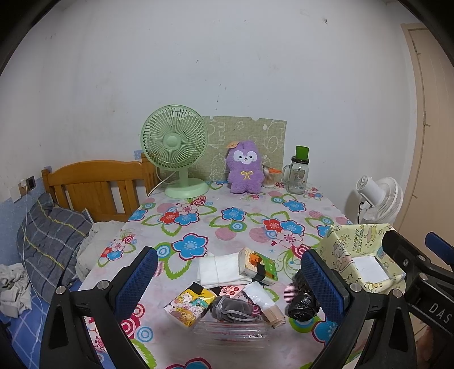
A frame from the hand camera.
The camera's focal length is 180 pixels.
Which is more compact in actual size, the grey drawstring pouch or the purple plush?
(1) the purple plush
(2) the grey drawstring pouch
(2) the grey drawstring pouch
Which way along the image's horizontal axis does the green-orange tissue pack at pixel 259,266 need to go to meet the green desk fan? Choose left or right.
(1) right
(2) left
(2) left
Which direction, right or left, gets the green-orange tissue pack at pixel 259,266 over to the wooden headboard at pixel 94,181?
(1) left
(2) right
(1) left
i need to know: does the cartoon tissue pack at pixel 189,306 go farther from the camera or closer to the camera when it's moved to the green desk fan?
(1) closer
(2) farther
(2) farther
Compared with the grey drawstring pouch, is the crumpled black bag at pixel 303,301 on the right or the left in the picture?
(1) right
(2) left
(1) right
